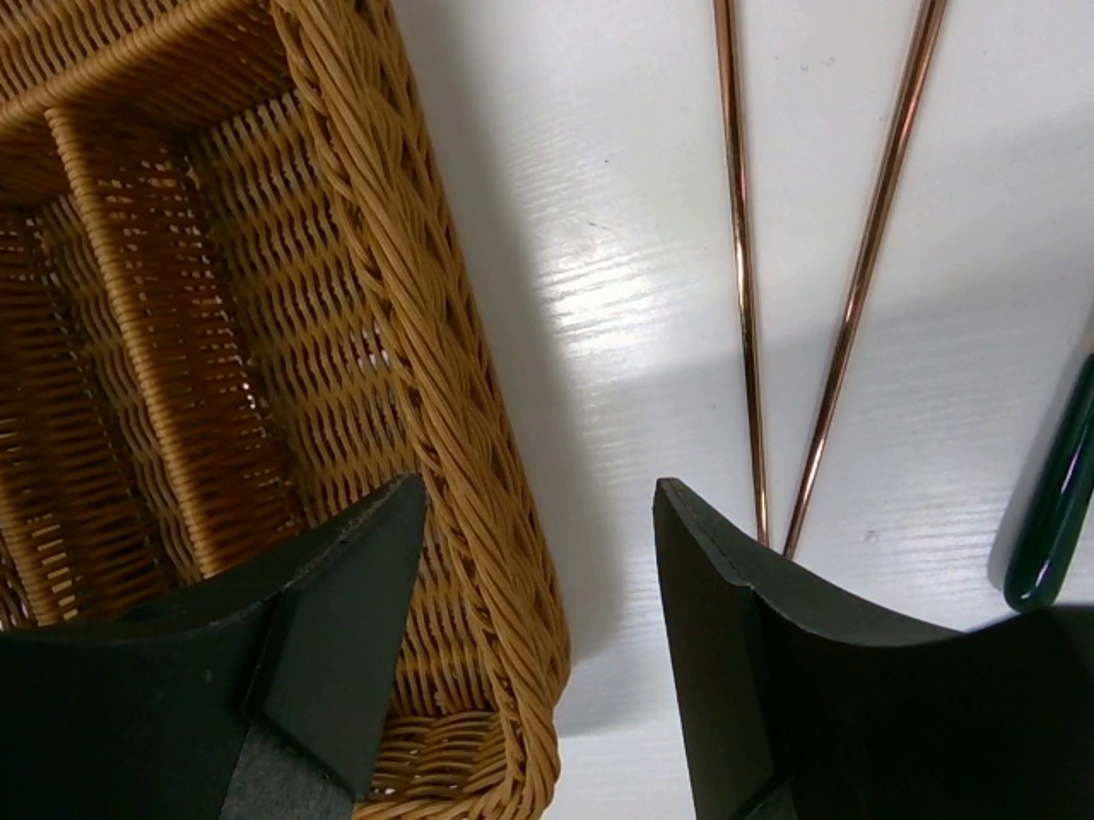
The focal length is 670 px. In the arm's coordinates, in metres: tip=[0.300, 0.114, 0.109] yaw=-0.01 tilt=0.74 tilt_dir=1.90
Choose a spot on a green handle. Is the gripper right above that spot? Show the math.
Green handle: pixel (1053, 516)
Going straight down, the gripper lands at: (626, 411)
Gap right in the image ≈ 0.134 m
Gap up in the image ≈ -0.024 m
Image right, in the arm's axes = (cos(yaw), sin(yaw)) = (cos(-0.01), sin(-0.01)) = (1.000, -0.010)
Image up, in the arm's axes = (-sin(yaw), cos(yaw)) = (0.010, 1.000)
Move = gap right × image right + gap up × image up = 0.134 × (1.000, -0.010) + (-0.024) × (0.010, 1.000) = (0.134, -0.025) m
Target = tip + move = (0.300, 0.114) + (0.134, -0.025) = (0.434, 0.089) m
Distance to move = √(0.134² + (-0.025)²) = 0.136 m
Lined up (within 0.02 m)? 0.136 ≥ 0.02, so no
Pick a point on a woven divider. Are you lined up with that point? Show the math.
Woven divider: pixel (260, 306)
Going straight down, the gripper lands at: (626, 411)
Gap right in the image ≈ -0.141 m
Gap up in the image ≈ 0.037 m
Image right, in the arm's axes = (cos(yaw), sin(yaw)) = (cos(-0.01), sin(-0.01)) = (1.000, -0.010)
Image up, in the arm's axes = (-sin(yaw), cos(yaw)) = (0.010, 1.000)
Move = gap right × image right + gap up × image up = -0.141 × (1.000, -0.010) + 0.037 × (0.010, 1.000) = (-0.141, 0.038) m
Target = tip + move = (0.300, 0.114) + (-0.141, 0.038) = (0.159, 0.152) m
Distance to move = √((-0.141)² + 0.038²) = 0.146 m
Lined up (within 0.02 m)? 0.146 ≥ 0.02, so no
